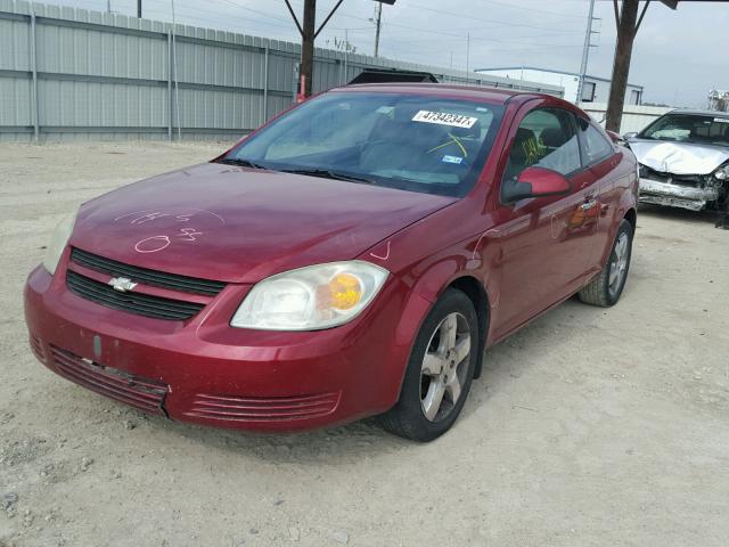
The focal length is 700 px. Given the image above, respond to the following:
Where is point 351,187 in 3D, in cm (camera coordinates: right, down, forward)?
(-6, -40, 331)

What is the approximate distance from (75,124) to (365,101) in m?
13.1

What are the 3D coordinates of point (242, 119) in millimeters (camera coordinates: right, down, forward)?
(-3342, -4212, 19234)

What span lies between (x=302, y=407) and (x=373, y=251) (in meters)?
0.64

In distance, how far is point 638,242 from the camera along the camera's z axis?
27.6 feet

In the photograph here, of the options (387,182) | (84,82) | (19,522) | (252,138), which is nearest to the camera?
(19,522)

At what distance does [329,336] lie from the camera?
8.18 feet

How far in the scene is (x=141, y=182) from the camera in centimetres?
359

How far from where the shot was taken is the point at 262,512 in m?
2.55

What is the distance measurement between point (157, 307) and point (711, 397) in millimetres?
3048

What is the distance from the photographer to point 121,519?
2.46m

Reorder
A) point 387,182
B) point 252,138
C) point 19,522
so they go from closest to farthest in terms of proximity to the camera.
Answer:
1. point 19,522
2. point 387,182
3. point 252,138

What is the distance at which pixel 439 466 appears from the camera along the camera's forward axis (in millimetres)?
2939

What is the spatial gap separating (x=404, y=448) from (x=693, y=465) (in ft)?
4.21

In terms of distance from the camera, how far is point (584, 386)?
391cm

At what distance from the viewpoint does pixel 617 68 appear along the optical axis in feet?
47.4

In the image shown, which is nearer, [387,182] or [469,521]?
[469,521]

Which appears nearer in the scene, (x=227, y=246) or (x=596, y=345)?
(x=227, y=246)

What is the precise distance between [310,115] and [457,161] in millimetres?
1150

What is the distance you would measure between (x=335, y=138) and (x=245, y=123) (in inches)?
638

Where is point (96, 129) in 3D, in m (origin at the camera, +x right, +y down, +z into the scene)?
(-6.02, -3.23, 15.82)

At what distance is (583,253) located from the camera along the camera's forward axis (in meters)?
4.55
